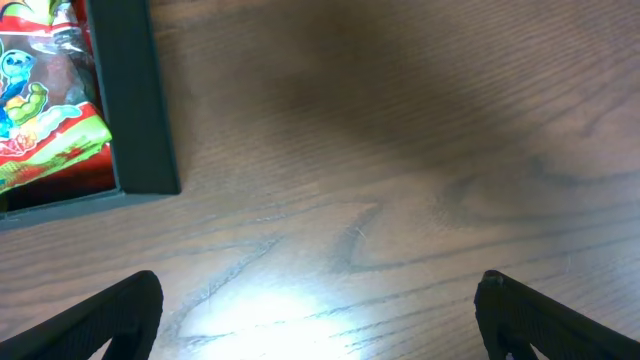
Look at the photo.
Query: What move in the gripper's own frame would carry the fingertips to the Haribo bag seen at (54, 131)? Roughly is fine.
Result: Estimate: 135 millimeters to the left, 25 millimeters up and 86 millimeters forward.
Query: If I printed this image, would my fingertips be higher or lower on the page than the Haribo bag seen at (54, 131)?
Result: The fingertips are lower in the image.
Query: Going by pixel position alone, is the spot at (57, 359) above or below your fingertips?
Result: In the shot, the spot at (57, 359) is below the fingertips.
